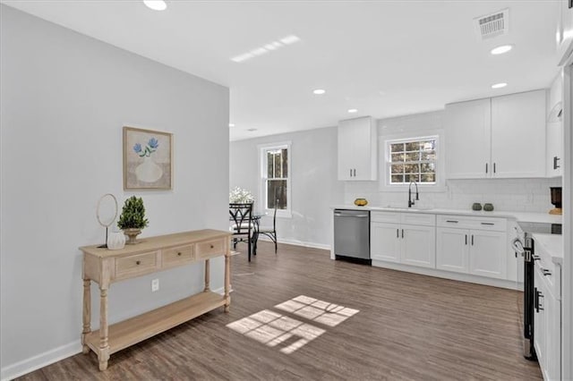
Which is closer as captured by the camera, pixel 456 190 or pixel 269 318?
pixel 269 318

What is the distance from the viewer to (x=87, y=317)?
8.09ft

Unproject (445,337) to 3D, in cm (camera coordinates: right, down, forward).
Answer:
(140, 130, 273)

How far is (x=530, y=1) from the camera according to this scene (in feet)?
6.95

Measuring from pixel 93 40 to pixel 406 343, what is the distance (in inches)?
145

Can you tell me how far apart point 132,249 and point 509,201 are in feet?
16.1

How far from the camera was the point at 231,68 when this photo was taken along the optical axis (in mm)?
3242

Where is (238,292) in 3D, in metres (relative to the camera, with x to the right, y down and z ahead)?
(-0.60, 1.28, 3.86)

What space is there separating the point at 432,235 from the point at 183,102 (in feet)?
12.5

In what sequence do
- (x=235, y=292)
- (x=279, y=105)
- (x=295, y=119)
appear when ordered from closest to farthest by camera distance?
(x=235, y=292) → (x=279, y=105) → (x=295, y=119)

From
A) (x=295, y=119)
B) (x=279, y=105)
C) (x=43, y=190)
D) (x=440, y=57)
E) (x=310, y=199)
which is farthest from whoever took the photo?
(x=310, y=199)

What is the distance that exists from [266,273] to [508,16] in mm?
4029

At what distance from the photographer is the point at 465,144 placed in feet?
14.9

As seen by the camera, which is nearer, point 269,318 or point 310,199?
point 269,318

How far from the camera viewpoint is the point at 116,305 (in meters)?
2.75

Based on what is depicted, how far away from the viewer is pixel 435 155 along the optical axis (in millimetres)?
5188

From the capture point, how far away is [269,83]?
12.2 ft

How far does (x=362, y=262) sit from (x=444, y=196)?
174 cm

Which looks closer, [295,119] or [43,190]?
[43,190]

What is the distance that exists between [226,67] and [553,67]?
3.42m

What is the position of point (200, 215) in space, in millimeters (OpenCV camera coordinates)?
(-967, 289, 3508)

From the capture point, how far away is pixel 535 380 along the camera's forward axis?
2.12 metres

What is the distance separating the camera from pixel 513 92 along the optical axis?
162 inches
